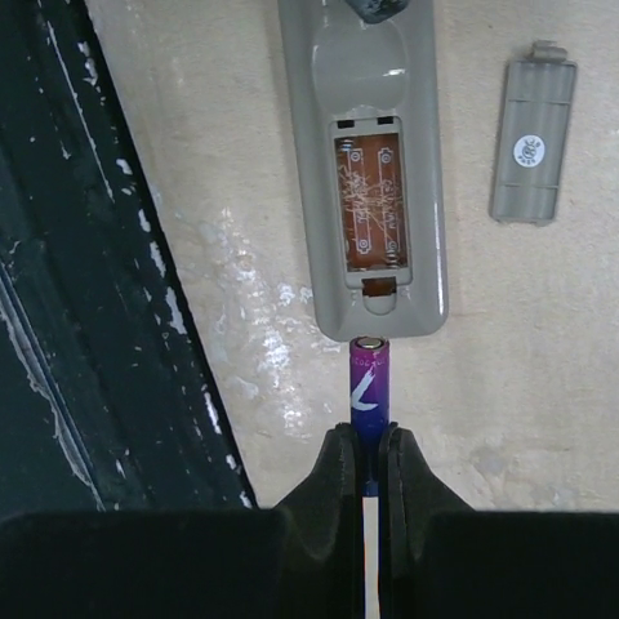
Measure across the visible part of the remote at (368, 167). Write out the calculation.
Physical size ≈ 4.8 cm
Opposite edges: (299, 171), (440, 164)
Size in the image = sqrt((440 - 299)^2 + (171 - 164)^2) = 141 px
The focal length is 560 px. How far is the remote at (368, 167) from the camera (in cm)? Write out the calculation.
Depth = focal length * physical size / size in the image = 560 * 4.8 / 141 = 19.1 cm
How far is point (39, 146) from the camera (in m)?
0.201
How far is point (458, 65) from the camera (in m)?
0.194
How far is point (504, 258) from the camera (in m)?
0.215
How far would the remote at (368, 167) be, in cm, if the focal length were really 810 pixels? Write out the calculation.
Depth = focal length * physical size / size in the image = 810 * 4.8 / 141 = 27.6 cm
